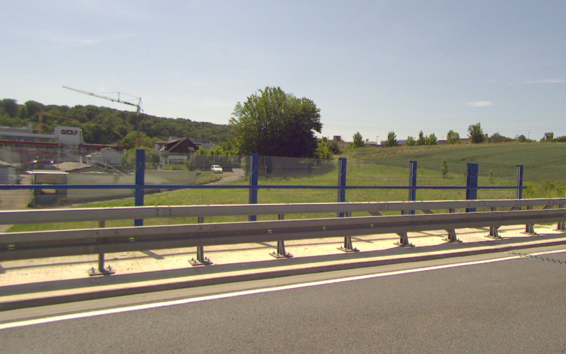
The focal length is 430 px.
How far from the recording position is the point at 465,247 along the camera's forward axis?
8.03m

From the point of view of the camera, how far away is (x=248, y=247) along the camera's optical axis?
23.8ft

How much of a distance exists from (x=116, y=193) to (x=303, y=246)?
232 ft

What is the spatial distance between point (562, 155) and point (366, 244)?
7768 centimetres

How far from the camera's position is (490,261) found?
707cm

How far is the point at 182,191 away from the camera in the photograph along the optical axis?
2721 inches

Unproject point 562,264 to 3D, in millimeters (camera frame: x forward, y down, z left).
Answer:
(6739, 1362, -4518)

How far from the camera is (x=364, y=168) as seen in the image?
3022 inches

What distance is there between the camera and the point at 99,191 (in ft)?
238

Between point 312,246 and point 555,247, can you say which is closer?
point 312,246

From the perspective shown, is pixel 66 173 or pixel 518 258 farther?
pixel 66 173

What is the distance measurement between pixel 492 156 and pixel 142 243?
7931cm

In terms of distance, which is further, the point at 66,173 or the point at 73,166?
the point at 73,166

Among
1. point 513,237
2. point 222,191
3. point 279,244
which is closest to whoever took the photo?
point 279,244

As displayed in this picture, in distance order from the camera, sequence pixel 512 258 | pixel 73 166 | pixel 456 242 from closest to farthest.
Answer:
pixel 512 258 → pixel 456 242 → pixel 73 166

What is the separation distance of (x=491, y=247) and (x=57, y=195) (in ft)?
237

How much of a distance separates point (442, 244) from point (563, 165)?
67.0 m

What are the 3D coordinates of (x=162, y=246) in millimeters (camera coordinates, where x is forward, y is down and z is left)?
(6951, 1048, 1884)

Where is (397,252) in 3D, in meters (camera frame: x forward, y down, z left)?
(7.30, 1.24, -1.97)

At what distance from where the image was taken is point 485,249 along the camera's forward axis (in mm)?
8010

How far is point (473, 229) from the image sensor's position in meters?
9.70

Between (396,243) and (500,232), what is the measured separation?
10.3 ft

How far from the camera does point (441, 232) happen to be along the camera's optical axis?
9194 mm
